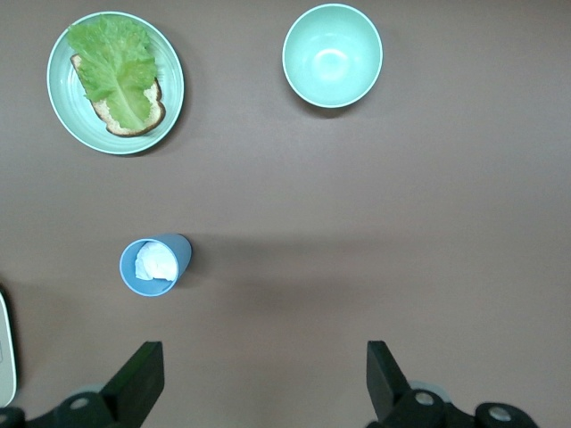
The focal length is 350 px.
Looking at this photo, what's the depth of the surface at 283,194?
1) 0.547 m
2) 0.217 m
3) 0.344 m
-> 1) 0.547 m
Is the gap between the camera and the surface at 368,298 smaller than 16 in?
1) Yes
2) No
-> 2) No
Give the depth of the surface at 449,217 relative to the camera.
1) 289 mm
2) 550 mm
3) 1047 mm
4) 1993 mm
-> 2) 550 mm
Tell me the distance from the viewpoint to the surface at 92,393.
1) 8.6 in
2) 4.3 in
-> 2) 4.3 in
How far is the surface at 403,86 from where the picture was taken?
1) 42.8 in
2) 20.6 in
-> 2) 20.6 in
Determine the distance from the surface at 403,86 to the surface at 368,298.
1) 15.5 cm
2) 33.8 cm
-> 2) 33.8 cm
